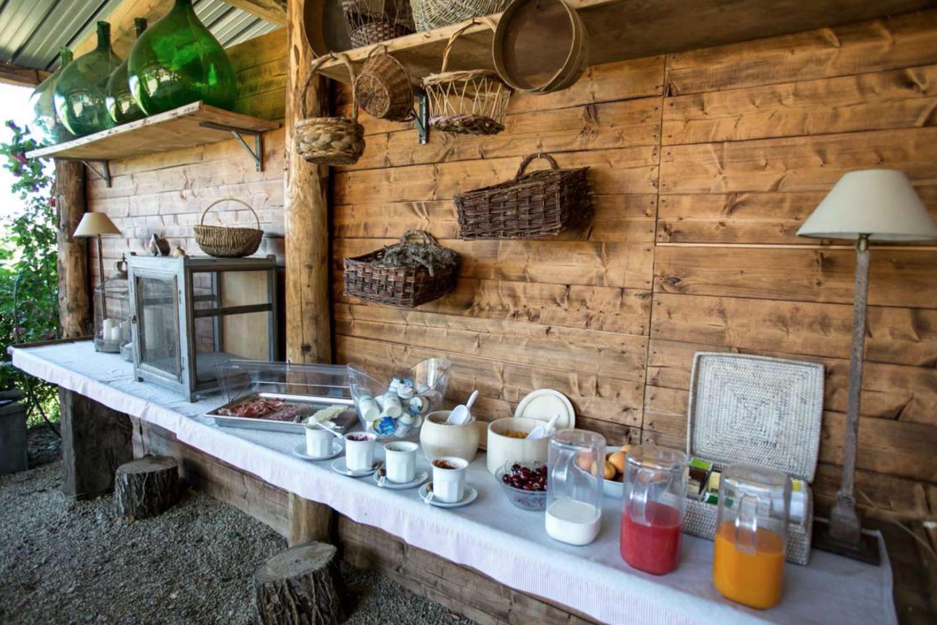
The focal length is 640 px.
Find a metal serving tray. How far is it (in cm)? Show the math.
Position in the image: (284, 425)
Edges: (205, 415), (353, 411)
Apparent span = √((353 - 205)² + (415 - 411)²) = 148 px
Actual span ≈ 46.0 cm
Distance = focal length × actual span / apparent span = 640 × 46.0 / 148 = 198.9 cm
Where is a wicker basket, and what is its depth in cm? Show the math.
Position in the image: (756, 428)
Edges: (745, 355), (790, 561)
Apparent span = √((790 - 745)² + (561 - 355)²) = 211 px
Actual span ≈ 50.3 cm
Distance = focal length × actual span / apparent span = 640 × 50.3 / 211 = 152.6 cm
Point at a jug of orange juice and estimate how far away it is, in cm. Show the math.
Position in the image: (751, 534)
Edges: (748, 605), (753, 467)
Apparent span = √((753 - 748)² + (605 - 467)²) = 138 px
Actual span ≈ 26.2 cm
Distance = focal length × actual span / apparent span = 640 × 26.2 / 138 = 121.5 cm
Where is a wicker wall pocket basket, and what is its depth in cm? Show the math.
Position in the image: (527, 203)
Edges: (459, 219), (589, 188)
Apparent span = √((589 - 459)² + (219 - 188)²) = 134 px
Actual span ≈ 33.5 cm
Distance = focal length × actual span / apparent span = 640 × 33.5 / 134 = 160.0 cm
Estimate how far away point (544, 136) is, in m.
1.819
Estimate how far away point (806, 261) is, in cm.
148.4
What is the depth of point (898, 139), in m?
1.383
